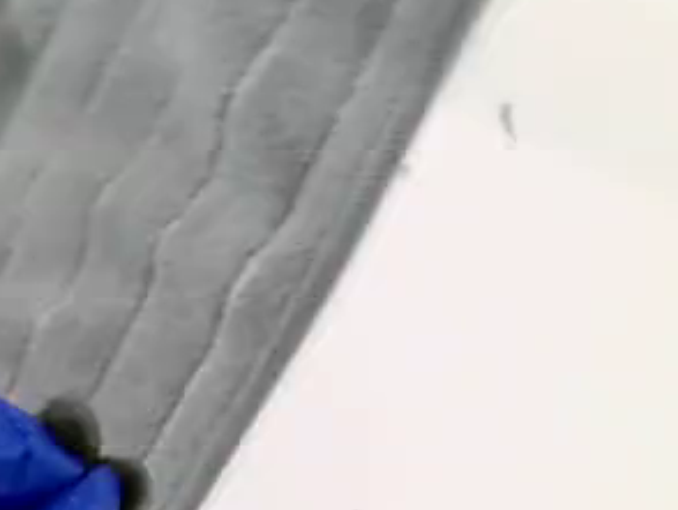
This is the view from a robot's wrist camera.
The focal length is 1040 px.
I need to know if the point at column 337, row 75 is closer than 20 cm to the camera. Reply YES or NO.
NO
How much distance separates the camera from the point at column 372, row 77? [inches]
9.4 in
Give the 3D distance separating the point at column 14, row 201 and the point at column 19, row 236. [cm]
1.1 cm
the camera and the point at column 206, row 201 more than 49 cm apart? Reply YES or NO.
NO
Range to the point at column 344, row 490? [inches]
8.9 in
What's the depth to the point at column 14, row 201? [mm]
292 mm
